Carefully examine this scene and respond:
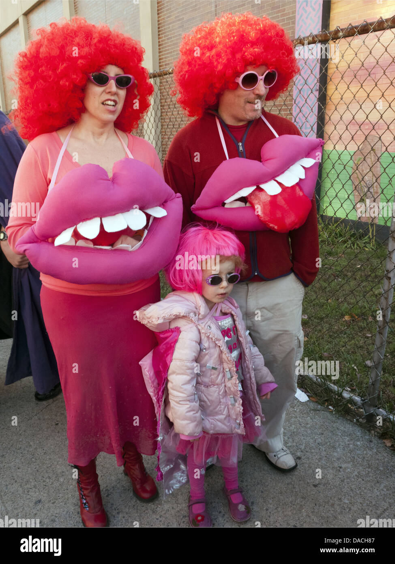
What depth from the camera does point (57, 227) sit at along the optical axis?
1472mm

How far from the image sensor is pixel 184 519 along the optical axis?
6.52 feet

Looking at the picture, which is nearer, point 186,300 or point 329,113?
point 186,300

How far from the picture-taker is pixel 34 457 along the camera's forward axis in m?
2.43

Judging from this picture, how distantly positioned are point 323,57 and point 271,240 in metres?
5.17

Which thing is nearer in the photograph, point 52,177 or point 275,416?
point 52,177

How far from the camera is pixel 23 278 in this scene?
2.57 metres

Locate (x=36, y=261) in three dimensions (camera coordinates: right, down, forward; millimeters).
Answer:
(-589, -75, 1502)

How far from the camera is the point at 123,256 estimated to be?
60.8 inches

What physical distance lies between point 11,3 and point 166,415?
20407 millimetres

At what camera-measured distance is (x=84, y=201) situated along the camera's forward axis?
1.45 meters

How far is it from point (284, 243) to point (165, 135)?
872cm

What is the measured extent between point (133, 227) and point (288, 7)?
22.3ft

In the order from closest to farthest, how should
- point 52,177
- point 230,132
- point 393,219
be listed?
point 52,177 < point 230,132 < point 393,219

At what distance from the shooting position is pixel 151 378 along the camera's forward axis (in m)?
1.80

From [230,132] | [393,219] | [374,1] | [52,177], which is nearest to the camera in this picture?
[52,177]

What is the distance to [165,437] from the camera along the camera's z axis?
1.88 meters

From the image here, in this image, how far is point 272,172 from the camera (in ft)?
5.83

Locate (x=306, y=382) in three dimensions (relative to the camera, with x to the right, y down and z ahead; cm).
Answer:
(80, 73, 301)

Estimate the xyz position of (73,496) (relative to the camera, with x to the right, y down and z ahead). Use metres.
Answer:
(-0.65, 1.12, 2.14)

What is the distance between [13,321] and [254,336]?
1.62 metres

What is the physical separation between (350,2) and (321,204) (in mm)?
2868
